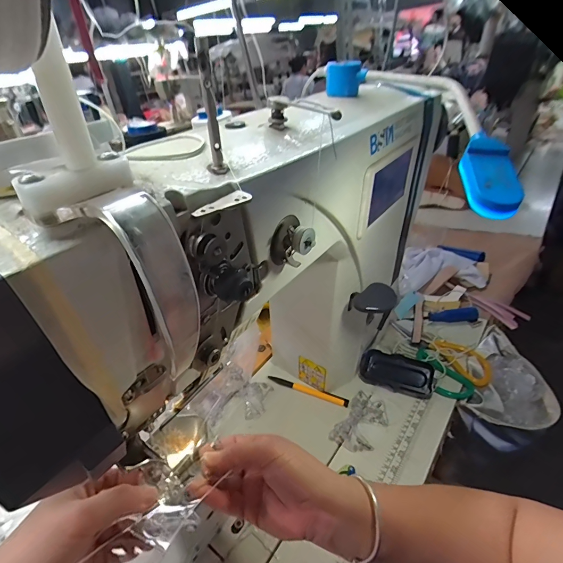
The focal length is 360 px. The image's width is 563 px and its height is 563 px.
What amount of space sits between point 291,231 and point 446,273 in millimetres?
603

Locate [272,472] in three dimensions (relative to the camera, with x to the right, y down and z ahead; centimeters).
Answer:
(-0.8, 15.6, 29.1)

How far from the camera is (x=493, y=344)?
1.982ft

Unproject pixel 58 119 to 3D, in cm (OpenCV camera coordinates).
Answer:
(-9.2, -6.7, 14.8)

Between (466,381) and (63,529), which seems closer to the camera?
(63,529)

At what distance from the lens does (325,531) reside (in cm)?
27.9

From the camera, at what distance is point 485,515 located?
0.314 metres

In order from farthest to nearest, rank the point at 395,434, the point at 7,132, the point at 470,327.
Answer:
the point at 470,327 → the point at 395,434 → the point at 7,132

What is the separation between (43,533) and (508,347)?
68.3cm

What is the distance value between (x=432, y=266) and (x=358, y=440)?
0.434 meters

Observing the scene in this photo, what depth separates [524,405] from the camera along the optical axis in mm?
566

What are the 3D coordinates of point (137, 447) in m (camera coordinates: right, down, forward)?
(-0.115, 0.132, 0.285)

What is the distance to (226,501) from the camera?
302mm

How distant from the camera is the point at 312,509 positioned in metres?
0.279

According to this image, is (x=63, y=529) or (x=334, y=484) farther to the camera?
(x=334, y=484)

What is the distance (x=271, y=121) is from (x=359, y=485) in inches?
12.22

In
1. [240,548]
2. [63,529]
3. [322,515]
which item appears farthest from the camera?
[240,548]

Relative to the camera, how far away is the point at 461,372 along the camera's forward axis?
56.6 cm

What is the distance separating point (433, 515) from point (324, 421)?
1.273 ft

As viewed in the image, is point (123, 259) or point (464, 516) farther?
point (464, 516)

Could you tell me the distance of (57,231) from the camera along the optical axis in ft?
0.519

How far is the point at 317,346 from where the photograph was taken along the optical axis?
534mm

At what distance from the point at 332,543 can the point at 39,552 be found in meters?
0.203
